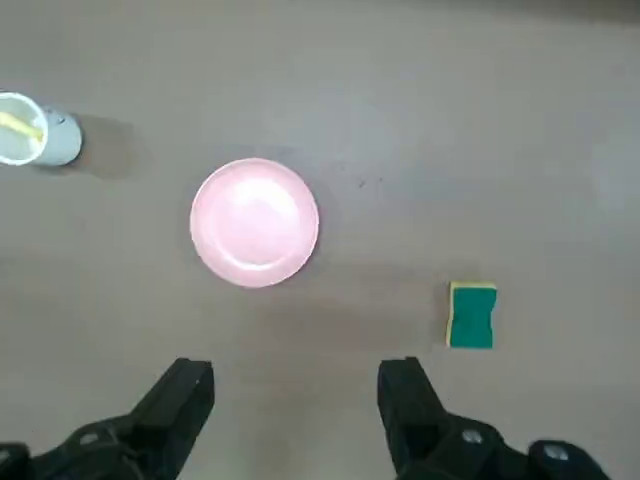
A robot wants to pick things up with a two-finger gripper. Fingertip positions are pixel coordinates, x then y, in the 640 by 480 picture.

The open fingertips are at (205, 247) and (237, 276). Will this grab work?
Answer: No

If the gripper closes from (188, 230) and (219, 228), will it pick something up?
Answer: Yes

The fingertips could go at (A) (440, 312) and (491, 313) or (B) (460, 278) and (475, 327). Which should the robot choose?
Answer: A

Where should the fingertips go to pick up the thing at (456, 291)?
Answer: [[438, 315], [493, 315]]

